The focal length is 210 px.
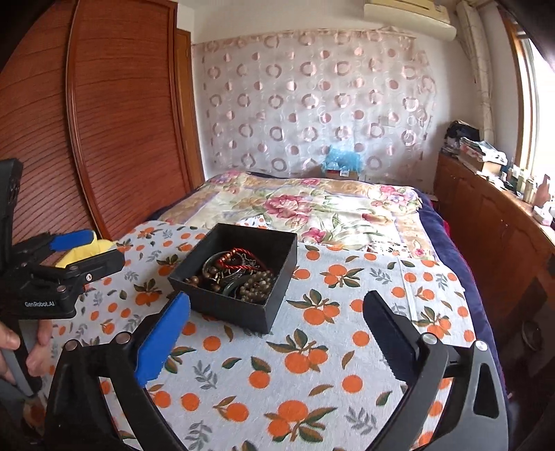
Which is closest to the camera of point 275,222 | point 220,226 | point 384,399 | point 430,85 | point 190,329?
point 384,399

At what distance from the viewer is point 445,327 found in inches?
7.57

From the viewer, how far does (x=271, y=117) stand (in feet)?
6.020

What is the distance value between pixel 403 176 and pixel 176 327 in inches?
85.47

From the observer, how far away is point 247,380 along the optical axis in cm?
17.9

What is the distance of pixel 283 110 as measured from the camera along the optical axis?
1.771m

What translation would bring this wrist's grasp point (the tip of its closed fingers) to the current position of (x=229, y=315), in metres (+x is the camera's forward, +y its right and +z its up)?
(0.096, -0.054, -0.056)

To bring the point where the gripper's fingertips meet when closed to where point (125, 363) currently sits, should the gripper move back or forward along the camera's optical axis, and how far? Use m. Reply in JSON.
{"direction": "back", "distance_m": 0.080}

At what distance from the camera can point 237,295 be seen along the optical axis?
0.270 meters

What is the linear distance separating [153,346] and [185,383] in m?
0.159

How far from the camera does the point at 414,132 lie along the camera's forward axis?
1491 mm

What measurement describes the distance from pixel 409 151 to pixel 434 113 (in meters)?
0.488

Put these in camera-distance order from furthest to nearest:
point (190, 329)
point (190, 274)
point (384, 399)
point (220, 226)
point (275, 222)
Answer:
1. point (275, 222)
2. point (220, 226)
3. point (190, 274)
4. point (190, 329)
5. point (384, 399)

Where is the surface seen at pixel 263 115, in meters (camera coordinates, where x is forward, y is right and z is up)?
(1.844, -0.125, 1.144)

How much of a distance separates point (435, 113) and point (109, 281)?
2362 mm

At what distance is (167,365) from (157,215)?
38.30 inches

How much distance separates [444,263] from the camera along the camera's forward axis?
64.5cm

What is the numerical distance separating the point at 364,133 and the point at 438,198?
953mm

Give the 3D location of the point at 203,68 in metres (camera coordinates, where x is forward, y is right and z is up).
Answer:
(1.650, -0.762, 1.738)

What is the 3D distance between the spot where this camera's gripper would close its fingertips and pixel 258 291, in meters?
0.128

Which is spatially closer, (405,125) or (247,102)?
(405,125)

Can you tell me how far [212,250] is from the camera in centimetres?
31.1

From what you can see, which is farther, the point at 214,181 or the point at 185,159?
the point at 214,181

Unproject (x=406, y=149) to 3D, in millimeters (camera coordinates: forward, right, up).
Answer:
(1598, 1205, 782)

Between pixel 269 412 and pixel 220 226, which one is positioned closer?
pixel 269 412

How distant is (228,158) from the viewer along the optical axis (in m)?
2.190

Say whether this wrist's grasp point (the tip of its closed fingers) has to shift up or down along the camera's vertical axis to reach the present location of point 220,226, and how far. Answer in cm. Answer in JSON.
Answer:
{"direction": "up", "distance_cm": 4.8}
